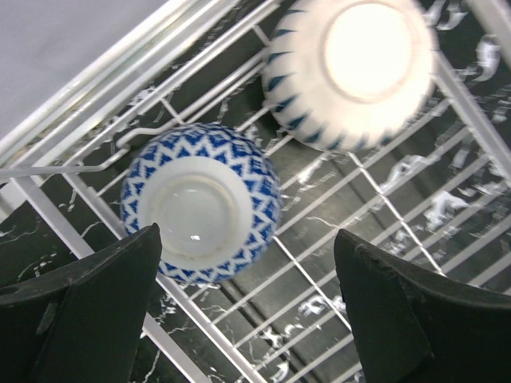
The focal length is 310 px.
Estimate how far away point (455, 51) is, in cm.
27.1
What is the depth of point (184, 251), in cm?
18.7
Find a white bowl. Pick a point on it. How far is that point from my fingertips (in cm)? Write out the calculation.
Where the fingertips would meet: pixel (245, 233), depth ≈ 14.9 cm
White bowl: pixel (350, 63), depth ≈ 17.4 cm
Forward = object depth − fingertip depth = 17.4 − 14.9 = 2.5 cm
Right of the fingertips ≈ 5.8 cm
Down from the fingertips ≈ -9.2 cm
Total distance = √(forward² + right² + down²) = √(2.5² + 5.8² + (-9.2)²) = 11.2 cm
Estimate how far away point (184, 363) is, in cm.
29.6
